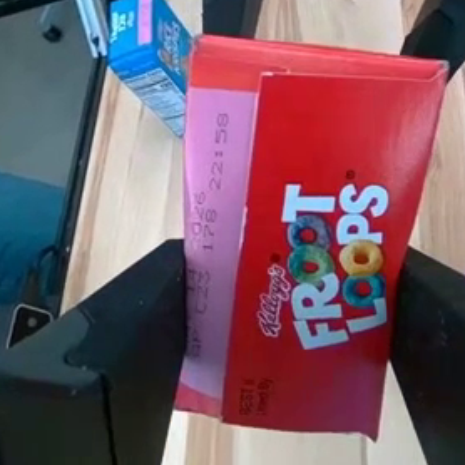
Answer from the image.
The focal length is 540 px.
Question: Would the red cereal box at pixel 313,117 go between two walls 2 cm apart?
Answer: no

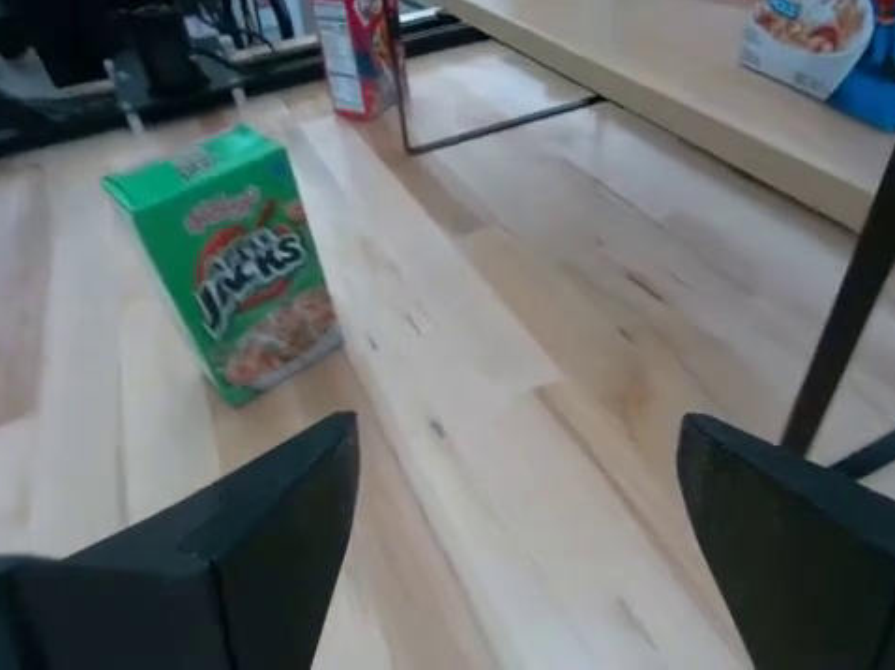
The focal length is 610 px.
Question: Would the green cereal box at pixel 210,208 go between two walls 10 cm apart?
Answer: yes

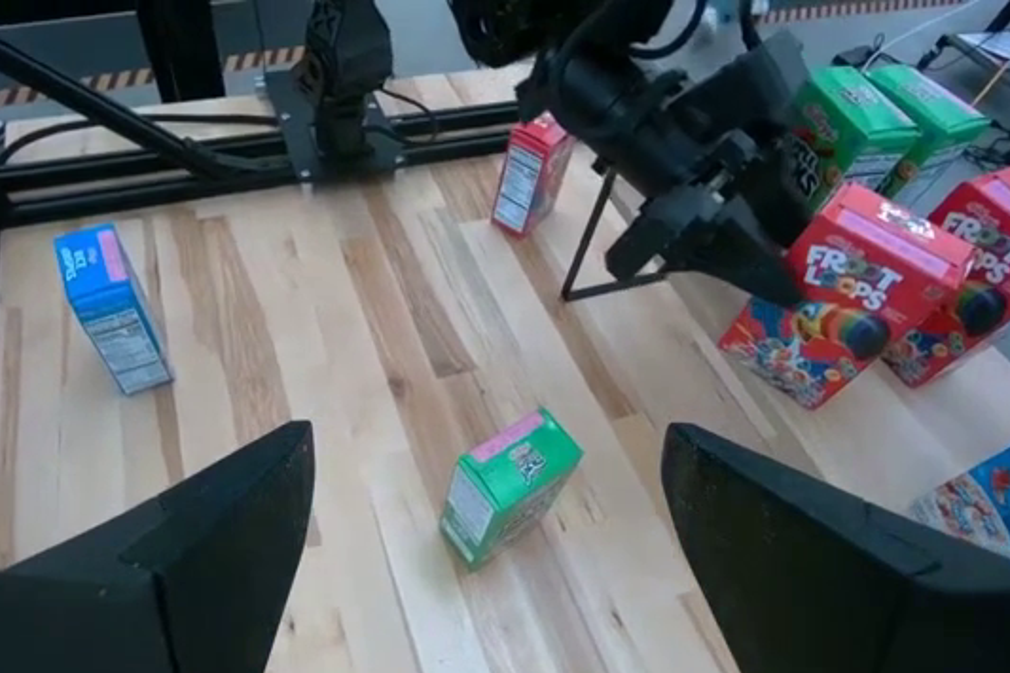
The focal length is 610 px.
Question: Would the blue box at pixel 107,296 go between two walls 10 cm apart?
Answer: yes

